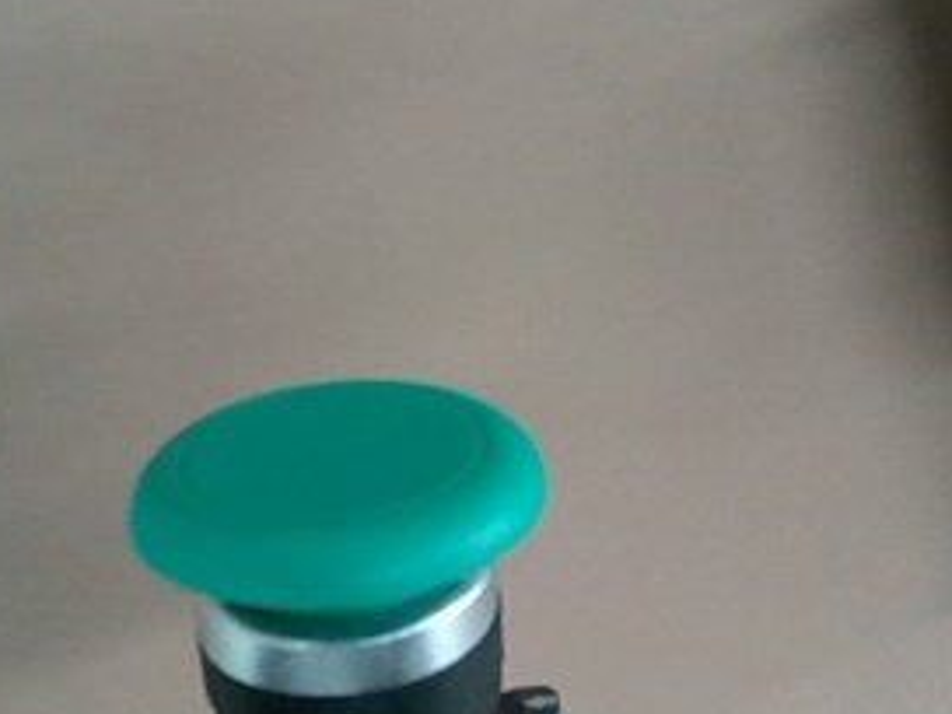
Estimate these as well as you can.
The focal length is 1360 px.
the green-capped button at [330, 495] how wide
Give it in cm.
4 cm
How far from the camera would you say the green-capped button at [330, 495] is? Give it in cm.
12 cm
